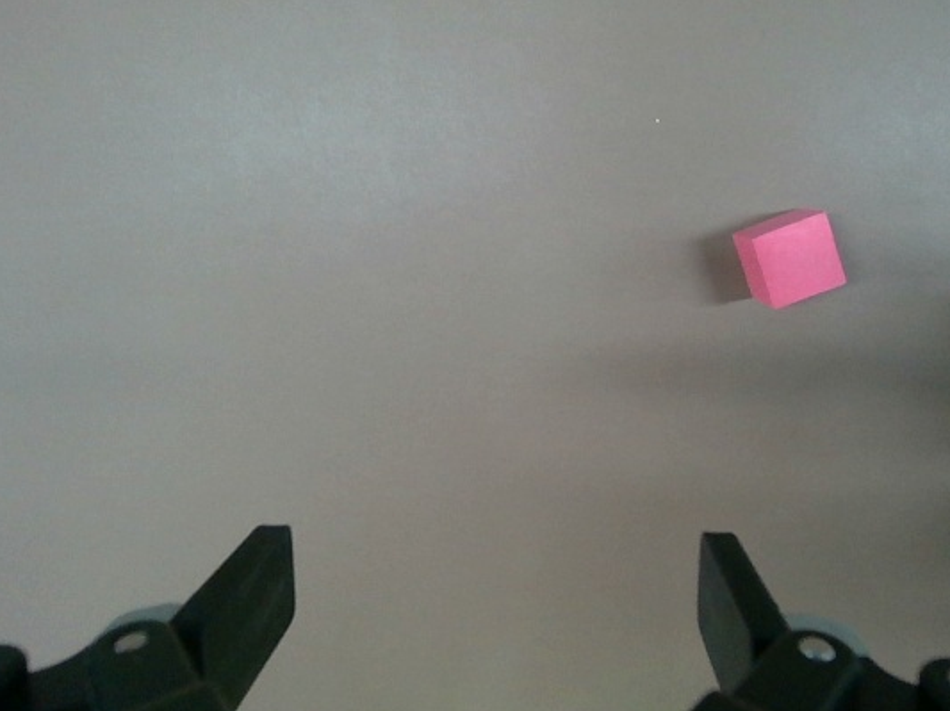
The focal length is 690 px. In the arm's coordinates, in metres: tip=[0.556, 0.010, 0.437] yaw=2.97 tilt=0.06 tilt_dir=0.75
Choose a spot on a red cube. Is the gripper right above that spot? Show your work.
Red cube: at (790, 257)
Spot straight below the gripper: (547, 312)
Offset right in the picture ≈ 0.189 m
Offset up in the picture ≈ 0.049 m
Picture right, in the arm's axes = (cos(yaw), sin(yaw)) = (cos(2.97), sin(2.97)) = (-0.985, 0.171)
Picture up, in the arm's axes = (-sin(yaw), cos(yaw)) = (-0.171, -0.985)
Move = offset right · picture right + offset up · picture up = 0.189 · (-0.985, 0.171) + 0.049 · (-0.171, -0.985) = (-0.195, -0.016) m
New position = tip + move = (0.556, 0.010) + (-0.195, -0.016) = (0.361, -0.006) m
Distance to move = √((-0.195)² + (-0.016)²) = 0.196 m
Lined up (within 0.02 m)? 0.196 ≥ 0.02, so no
